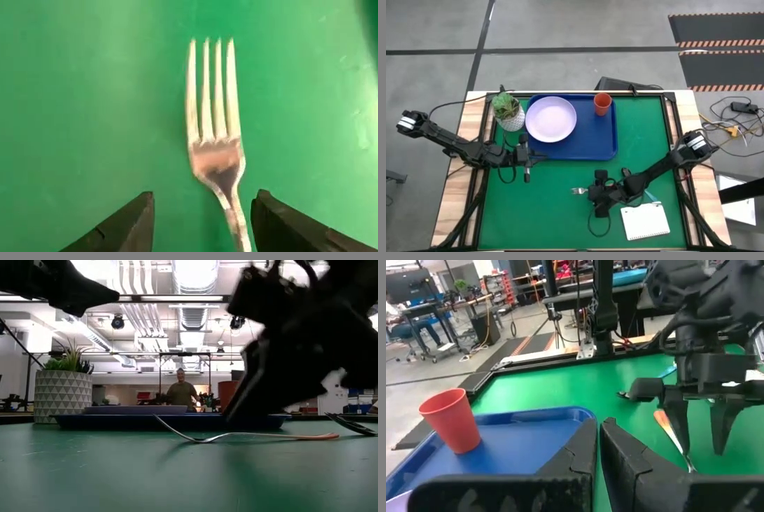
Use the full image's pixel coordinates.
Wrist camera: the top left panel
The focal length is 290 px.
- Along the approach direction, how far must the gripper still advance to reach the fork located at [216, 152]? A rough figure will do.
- 0.03 m
